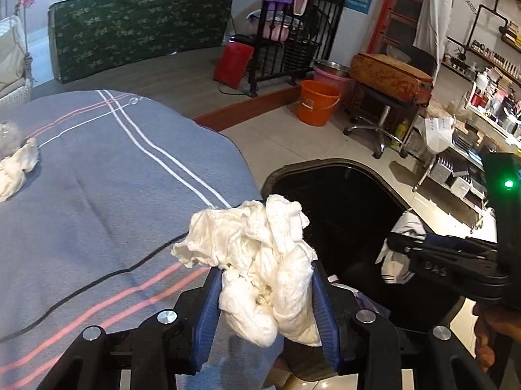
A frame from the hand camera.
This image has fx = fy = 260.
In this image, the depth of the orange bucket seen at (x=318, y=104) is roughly 1.622 metres.
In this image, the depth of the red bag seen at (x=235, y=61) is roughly 1.565 metres.
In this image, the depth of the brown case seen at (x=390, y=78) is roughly 1.297 metres.
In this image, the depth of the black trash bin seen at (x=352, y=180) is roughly 0.409 metres.
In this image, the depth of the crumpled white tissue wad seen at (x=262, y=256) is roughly 0.110 metres.
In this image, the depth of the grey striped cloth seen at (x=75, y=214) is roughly 0.194 metres.
